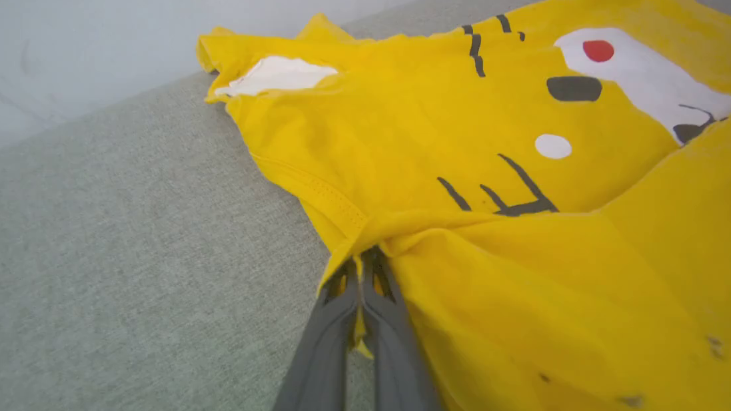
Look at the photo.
Prompt: Estimate how far from the lens pixel x=234, y=141 is.
A. 6.5 centimetres
B. 11.0 centimetres
C. 18.5 centimetres
Response: C. 18.5 centimetres

Prompt: Estimate how far pixel x=32, y=22 lies from pixel x=466, y=224 in the physical scene.
A. 36.4 centimetres
B. 55.5 centimetres
Response: A. 36.4 centimetres

Prompt: Distance of pixel x=80, y=6 from the lens?
A. 53.6 centimetres
B. 26.2 centimetres
Response: B. 26.2 centimetres

